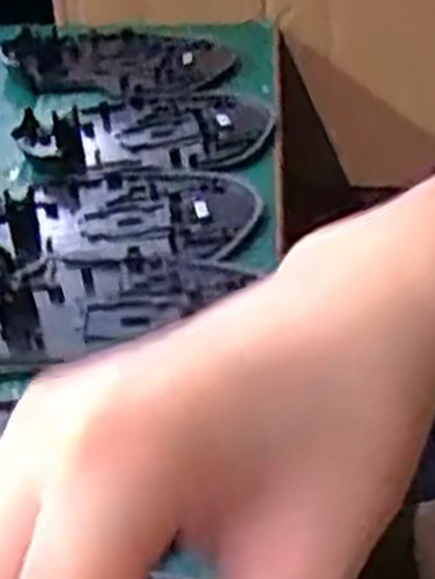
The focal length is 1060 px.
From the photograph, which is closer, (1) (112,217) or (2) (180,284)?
(2) (180,284)

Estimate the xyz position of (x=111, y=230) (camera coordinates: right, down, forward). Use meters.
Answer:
(-0.043, -0.024, 0.435)

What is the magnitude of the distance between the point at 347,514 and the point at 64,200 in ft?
0.932

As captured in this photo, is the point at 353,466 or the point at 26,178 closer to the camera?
the point at 353,466

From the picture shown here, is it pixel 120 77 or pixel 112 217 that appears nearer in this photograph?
pixel 112 217

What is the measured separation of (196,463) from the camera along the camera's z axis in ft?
0.601

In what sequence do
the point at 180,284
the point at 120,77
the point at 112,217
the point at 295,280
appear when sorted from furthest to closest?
1. the point at 120,77
2. the point at 112,217
3. the point at 180,284
4. the point at 295,280

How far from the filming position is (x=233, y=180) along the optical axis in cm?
46.4

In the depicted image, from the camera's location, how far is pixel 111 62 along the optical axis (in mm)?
561

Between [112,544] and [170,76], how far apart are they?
405 mm

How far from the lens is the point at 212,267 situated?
40.8 cm

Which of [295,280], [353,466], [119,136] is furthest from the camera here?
[119,136]

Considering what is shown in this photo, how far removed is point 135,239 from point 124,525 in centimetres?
25.6

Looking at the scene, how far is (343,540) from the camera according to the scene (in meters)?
0.194

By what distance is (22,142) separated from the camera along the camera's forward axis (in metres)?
0.479

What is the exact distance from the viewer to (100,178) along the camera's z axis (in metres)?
0.463

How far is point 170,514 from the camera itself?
0.590 ft

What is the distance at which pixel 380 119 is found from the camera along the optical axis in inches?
27.40

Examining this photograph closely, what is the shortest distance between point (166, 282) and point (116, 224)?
0.169 feet

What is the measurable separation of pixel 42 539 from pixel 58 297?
224 mm

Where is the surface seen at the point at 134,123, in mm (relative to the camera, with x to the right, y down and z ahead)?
(-39, -78, 510)

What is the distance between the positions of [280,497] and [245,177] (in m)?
0.290

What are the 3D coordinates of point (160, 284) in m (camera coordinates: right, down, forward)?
(-0.021, -0.002, 0.398)
